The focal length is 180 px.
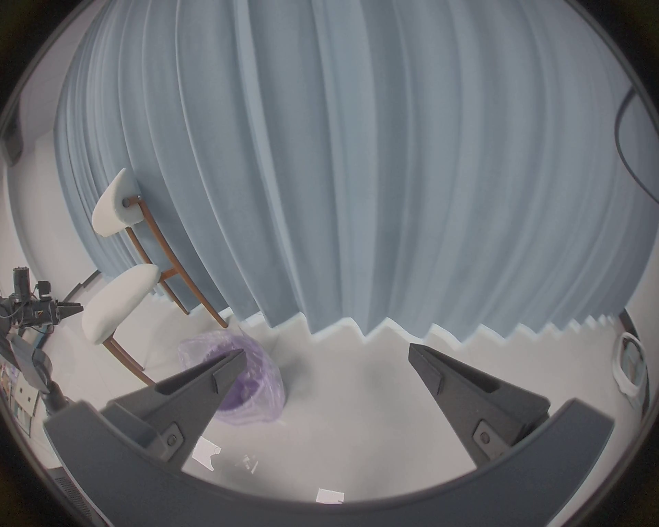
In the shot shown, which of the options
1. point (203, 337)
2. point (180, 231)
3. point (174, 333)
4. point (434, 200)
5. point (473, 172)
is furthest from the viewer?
point (174, 333)

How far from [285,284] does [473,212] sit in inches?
25.03

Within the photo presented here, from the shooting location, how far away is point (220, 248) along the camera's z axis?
594mm

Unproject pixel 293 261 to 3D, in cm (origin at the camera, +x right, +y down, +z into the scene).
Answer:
(-9.5, -0.5, 48.2)

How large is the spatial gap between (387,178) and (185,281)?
768 millimetres

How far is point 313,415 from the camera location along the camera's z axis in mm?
462

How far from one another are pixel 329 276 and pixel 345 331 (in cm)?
29.0

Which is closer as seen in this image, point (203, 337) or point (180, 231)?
point (203, 337)

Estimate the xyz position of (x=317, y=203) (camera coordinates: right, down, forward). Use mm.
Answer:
(-26, -151, 433)

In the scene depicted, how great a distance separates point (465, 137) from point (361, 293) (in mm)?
494

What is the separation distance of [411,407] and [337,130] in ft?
2.575

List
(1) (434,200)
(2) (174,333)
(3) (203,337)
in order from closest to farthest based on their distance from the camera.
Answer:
(1) (434,200) → (3) (203,337) → (2) (174,333)

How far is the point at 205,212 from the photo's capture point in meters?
0.508

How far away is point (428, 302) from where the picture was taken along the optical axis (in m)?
0.499

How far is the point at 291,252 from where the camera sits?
0.463 metres

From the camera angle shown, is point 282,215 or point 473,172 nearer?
point 473,172

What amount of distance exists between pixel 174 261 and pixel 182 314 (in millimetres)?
565

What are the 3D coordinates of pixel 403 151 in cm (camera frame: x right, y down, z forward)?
(15.8, -23.4, 31.7)

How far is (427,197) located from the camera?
36.1 centimetres

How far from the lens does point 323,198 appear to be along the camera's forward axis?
42.8 cm

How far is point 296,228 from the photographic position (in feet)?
1.449

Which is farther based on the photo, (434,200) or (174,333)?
(174,333)

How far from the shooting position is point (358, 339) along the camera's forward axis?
2.228 feet
